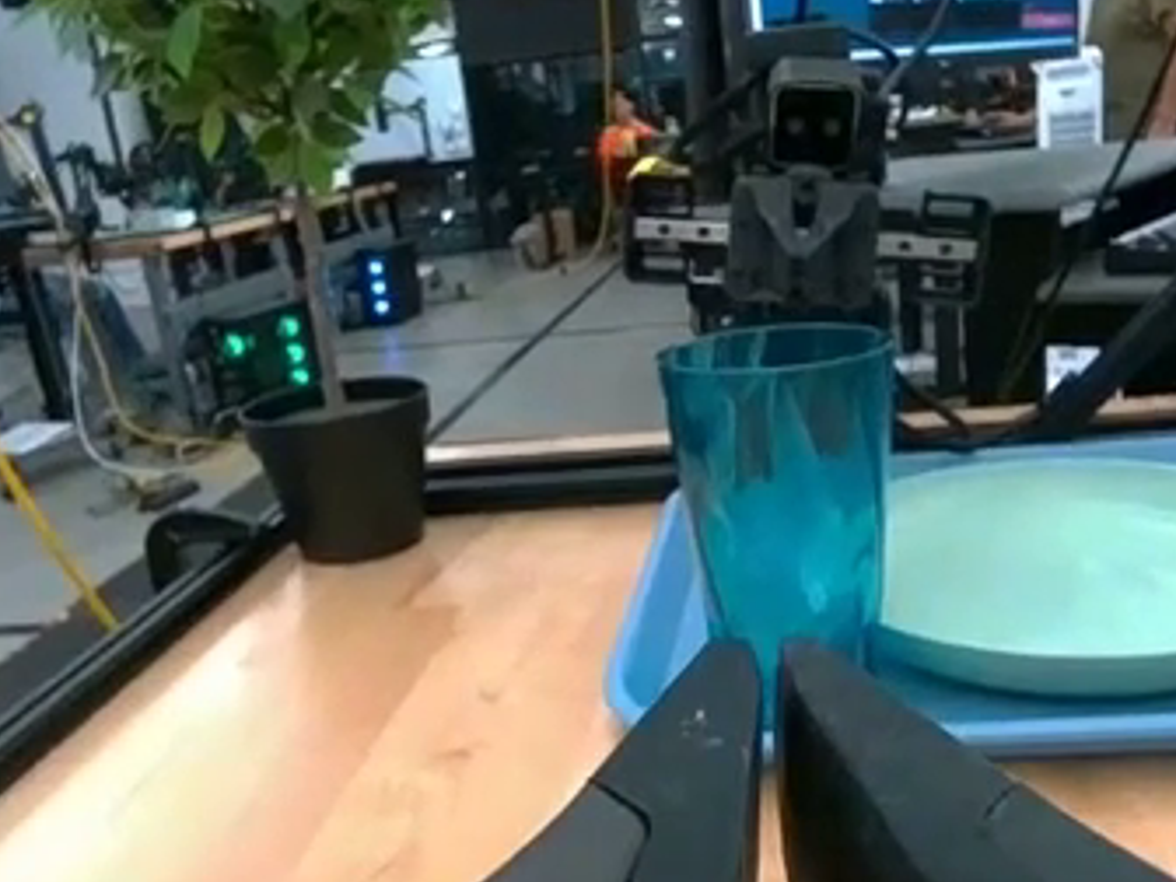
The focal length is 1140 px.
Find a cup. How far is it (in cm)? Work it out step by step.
Pixel: (778, 390)
Endpoints: (690, 526), (883, 492)
Span in the image = √((883 - 690)² + (526 - 492)²) = 196 px
Physical span ≈ 7.4 cm
Depth = focal length · physical span / span in the image = 1140 · 7.4 / 196 = 43.0 cm
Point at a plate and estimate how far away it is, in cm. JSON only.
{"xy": [1097, 579], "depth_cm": 56.4}
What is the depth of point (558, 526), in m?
0.750
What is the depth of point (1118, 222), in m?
1.179
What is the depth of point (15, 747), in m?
0.503
